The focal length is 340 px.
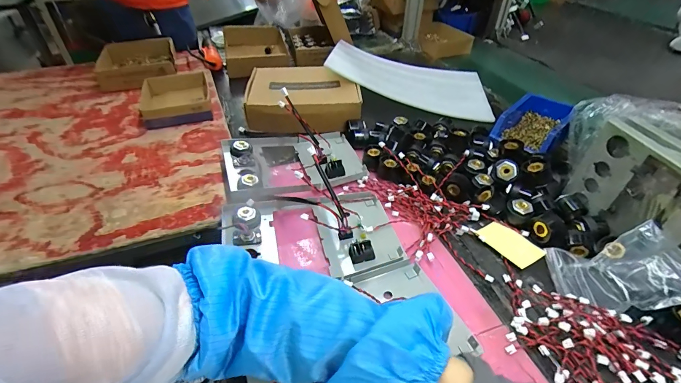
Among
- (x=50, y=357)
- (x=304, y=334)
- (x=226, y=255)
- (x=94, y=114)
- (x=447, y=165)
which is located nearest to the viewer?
(x=50, y=357)

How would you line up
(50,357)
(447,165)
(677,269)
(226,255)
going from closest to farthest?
(50,357) → (226,255) → (677,269) → (447,165)

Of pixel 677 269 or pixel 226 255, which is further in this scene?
pixel 677 269

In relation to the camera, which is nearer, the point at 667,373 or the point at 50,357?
the point at 50,357

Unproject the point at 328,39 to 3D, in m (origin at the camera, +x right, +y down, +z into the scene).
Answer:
(-0.041, -0.535, 1.189)

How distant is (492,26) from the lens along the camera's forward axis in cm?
124.7

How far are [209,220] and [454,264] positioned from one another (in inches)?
13.91

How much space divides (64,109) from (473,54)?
1.230 m

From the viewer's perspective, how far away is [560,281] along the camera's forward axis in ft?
1.453

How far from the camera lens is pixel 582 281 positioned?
42.8 cm

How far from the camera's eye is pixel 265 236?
46.7cm

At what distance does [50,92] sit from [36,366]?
82.0cm

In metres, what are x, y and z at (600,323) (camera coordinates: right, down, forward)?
(0.295, 0.149, 0.383)

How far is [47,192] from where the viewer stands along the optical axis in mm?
528

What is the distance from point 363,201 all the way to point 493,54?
1.016m

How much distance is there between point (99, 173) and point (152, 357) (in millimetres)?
468

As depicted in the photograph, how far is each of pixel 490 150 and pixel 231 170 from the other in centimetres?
46.0

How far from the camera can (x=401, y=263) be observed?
43.6 cm

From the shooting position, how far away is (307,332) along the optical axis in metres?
0.257

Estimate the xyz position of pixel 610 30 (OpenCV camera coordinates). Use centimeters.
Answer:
(106.0, -63.2, 132.7)

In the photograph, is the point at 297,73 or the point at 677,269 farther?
the point at 297,73

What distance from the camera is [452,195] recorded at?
21.77 inches

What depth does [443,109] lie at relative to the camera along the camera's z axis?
81.0 cm
